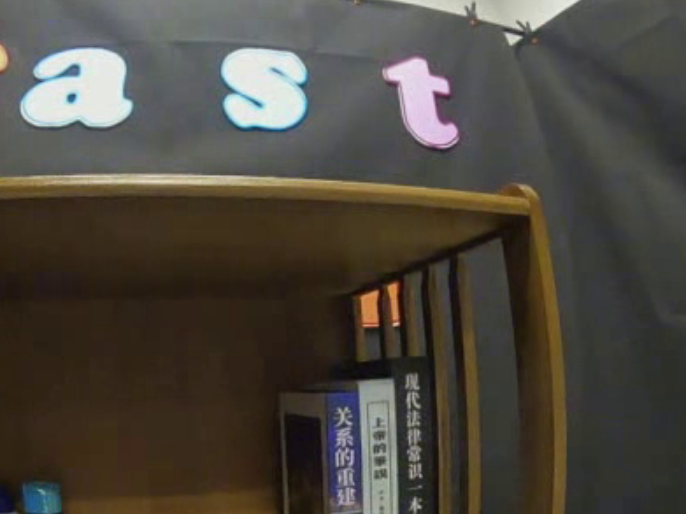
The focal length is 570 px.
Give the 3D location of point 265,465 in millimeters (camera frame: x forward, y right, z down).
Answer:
(665, -91, 296)

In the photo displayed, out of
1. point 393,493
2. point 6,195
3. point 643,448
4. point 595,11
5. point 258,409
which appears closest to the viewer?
point 6,195

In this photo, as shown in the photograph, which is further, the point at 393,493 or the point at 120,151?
the point at 120,151

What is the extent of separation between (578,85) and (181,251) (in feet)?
5.71

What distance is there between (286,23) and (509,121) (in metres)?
0.78

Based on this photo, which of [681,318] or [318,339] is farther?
[681,318]

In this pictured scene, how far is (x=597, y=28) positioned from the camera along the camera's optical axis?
68.45 inches

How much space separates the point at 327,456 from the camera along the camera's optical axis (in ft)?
1.61

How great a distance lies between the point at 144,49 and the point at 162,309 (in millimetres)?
1082

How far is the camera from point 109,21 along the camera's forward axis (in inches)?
55.61

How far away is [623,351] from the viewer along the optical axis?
4.620 ft

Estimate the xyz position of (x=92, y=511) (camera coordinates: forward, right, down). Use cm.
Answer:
(56.8, -29.1, 34.1)

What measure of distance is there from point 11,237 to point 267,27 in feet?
4.71

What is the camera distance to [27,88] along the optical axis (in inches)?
49.54

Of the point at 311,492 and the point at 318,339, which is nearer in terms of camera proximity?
the point at 311,492

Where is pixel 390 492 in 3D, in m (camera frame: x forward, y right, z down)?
(0.492, 0.051, 0.246)

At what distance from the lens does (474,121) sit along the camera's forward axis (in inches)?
68.57

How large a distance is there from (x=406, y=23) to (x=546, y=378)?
68.76 inches

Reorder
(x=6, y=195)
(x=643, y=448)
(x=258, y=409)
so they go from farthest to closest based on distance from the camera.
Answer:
(x=643, y=448) > (x=258, y=409) > (x=6, y=195)

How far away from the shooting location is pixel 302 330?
74.0cm

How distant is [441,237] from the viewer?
1.704 ft

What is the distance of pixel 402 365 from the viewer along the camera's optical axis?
55.0 centimetres

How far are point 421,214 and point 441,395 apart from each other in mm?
213
